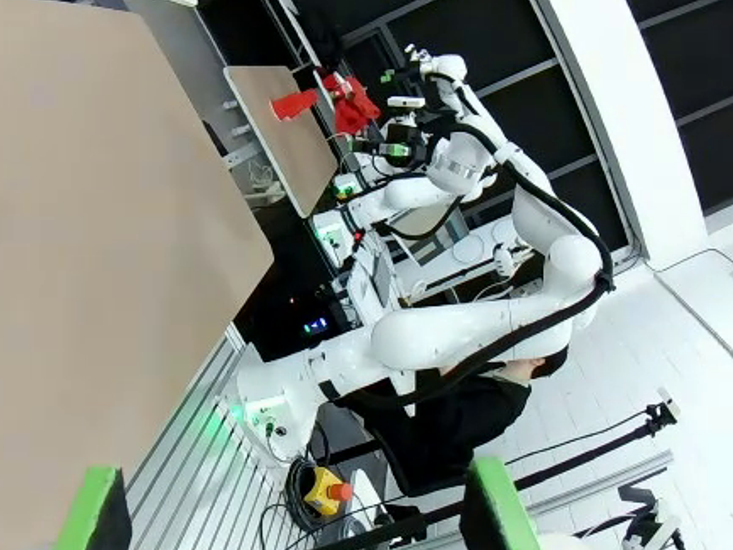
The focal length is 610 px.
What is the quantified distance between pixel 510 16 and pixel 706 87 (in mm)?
1302

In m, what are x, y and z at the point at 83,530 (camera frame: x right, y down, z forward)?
(-0.053, 0.049, 0.101)

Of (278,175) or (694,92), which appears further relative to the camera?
(694,92)

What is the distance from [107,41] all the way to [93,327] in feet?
1.892

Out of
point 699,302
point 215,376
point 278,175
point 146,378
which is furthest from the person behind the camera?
point 699,302

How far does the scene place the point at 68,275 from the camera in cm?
60.3

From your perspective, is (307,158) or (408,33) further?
(408,33)

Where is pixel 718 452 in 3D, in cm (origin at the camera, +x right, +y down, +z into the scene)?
(146.6, 69.8, 217.6)

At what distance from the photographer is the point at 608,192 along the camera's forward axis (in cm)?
365.7

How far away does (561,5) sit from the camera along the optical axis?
10.295ft

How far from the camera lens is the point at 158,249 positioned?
81.8cm

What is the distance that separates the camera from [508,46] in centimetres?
338.9

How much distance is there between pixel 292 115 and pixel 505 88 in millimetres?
1502

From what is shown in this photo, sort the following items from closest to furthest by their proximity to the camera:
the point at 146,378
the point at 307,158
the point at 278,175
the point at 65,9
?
the point at 146,378, the point at 65,9, the point at 278,175, the point at 307,158

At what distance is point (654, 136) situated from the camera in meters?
3.361

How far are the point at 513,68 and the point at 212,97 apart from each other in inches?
68.50

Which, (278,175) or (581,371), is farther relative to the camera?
(581,371)

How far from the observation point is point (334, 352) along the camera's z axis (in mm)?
1121

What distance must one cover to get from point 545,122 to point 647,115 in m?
0.628

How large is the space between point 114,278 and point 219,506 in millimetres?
449

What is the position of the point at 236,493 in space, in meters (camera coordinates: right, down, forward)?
(-0.220, 0.376, 0.995)

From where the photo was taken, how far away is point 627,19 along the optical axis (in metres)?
3.144

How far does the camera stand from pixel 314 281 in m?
2.244
